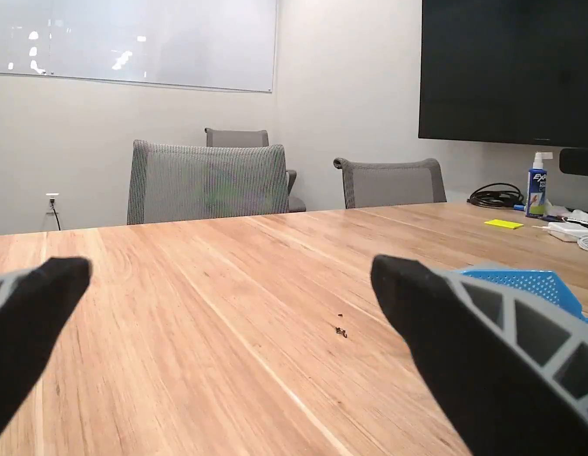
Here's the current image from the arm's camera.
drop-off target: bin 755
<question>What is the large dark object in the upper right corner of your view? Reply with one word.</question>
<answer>Screen</answer>
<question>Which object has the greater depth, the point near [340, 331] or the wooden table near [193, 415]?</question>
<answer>Probably the point near [340, 331].</answer>
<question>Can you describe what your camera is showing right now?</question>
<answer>I see a wooden table between my two gripper fingers, with gray mesh chairs behind it, a whiteboard on the wall, a large dark screen at the upper right, and a few items on the table's right side.</answer>
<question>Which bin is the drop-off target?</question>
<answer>Bin 755</answer>
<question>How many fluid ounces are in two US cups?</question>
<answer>There are 16 US fluid ounces in two US cups.</answer>
